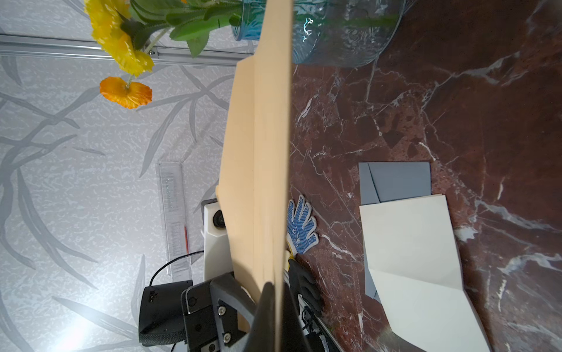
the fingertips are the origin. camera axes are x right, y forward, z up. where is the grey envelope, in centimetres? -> (17.1, 18.6, 4.7)
